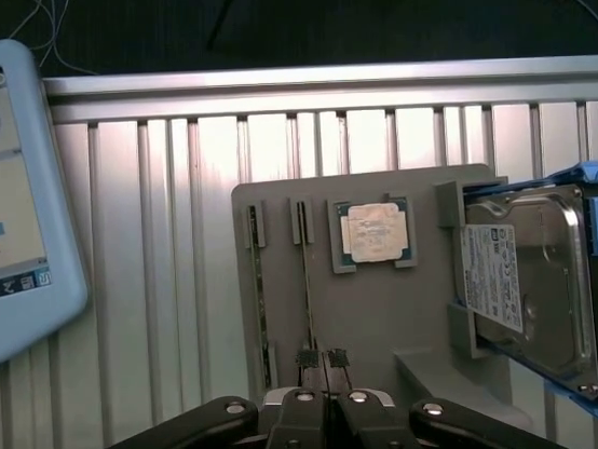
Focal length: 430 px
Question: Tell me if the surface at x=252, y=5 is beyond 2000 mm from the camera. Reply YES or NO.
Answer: NO.

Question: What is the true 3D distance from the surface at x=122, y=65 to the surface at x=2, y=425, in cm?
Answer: 105.6 cm.

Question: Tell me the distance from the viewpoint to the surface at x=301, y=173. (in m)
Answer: 0.341 m.

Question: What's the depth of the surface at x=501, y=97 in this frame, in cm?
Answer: 34.8 cm.

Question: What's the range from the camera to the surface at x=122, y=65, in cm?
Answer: 116.0 cm.

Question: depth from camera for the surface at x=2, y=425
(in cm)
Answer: 33.1 cm.

